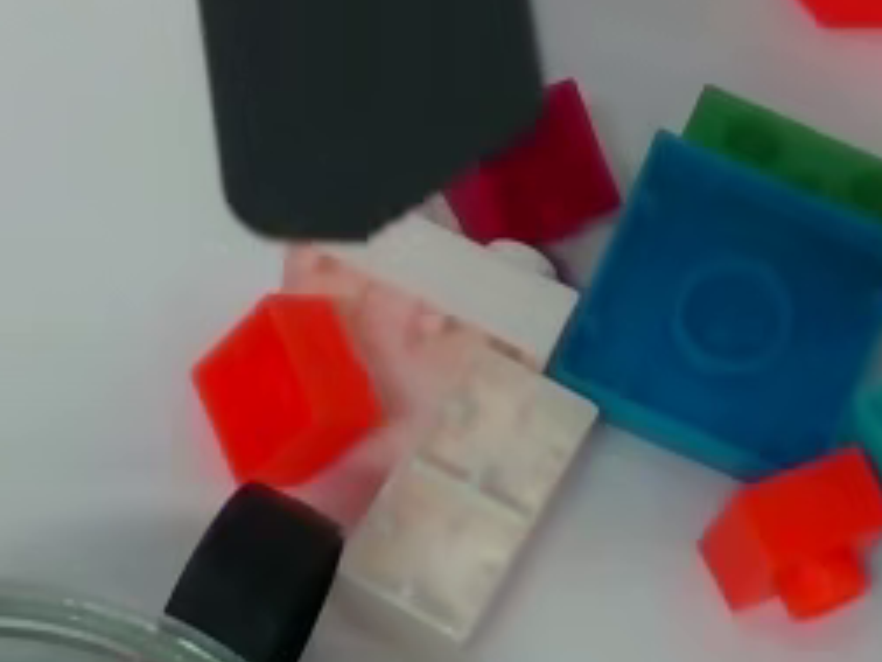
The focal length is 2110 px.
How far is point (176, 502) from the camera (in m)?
0.237
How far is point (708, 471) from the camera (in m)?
0.243
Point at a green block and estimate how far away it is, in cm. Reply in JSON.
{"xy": [729, 124], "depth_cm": 24.8}
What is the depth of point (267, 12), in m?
0.144
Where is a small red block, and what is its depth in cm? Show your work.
Pixel: (792, 537)
Edges: (777, 477), (826, 612)
Apparent size = sqrt((826 - 777)^2 + (612 - 477)^2) = 144 px
Real size: about 1.6 cm
Distance from the camera = focal length * real size / apparent size = 2110 * 1.6 / 144 = 23.4 cm
